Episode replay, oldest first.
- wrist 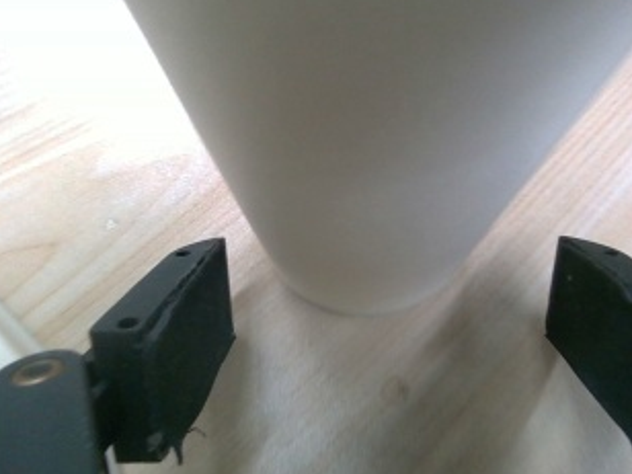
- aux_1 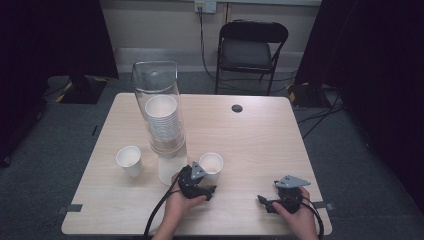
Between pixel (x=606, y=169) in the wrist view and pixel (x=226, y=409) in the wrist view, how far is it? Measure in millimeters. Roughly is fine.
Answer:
122 mm.
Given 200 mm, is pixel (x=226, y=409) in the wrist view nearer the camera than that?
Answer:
Yes.
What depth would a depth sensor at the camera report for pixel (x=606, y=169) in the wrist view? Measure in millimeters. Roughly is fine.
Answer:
125 mm.
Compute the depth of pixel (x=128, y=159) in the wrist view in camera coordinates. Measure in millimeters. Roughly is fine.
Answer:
138 mm.
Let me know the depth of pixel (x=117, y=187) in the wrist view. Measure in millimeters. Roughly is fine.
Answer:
132 mm.
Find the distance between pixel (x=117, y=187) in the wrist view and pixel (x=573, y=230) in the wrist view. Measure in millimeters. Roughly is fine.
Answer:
128 mm.
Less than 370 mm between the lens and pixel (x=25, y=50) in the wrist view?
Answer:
Yes.
